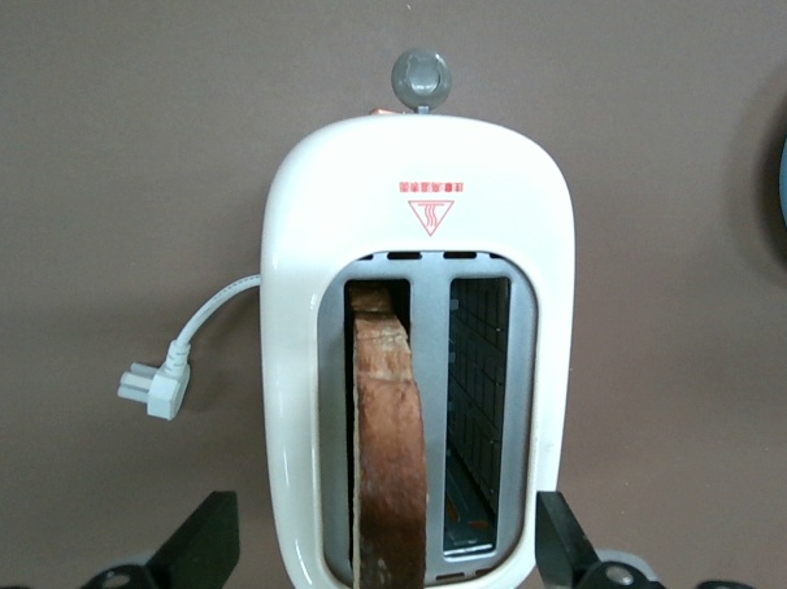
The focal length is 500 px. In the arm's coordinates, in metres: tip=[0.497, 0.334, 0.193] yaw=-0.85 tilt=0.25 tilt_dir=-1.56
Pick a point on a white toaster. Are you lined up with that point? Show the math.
White toaster: at (299, 256)
Going straight down, the gripper lands at: (388, 501)
Error right in the image ≈ -0.025 m
Error up in the image ≈ 0.076 m
Image right, in the arm's axes = (cos(yaw), sin(yaw)) = (cos(-0.85), sin(-0.85)) = (0.660, -0.751)
Image up, in the arm's axes = (-sin(yaw), cos(yaw)) = (0.751, 0.660)
Move = error right · image right + error up · image up = -0.025 · (0.660, -0.751) + 0.076 · (0.751, 0.660) = (0.041, 0.069) m
New position = tip + move = (0.497, 0.334) + (0.041, 0.069) = (0.538, 0.403) m
Distance to move = √(0.041² + 0.069²) = 0.080 m
Lined up (within 0.02 m)? 0.080 ≥ 0.02, so no
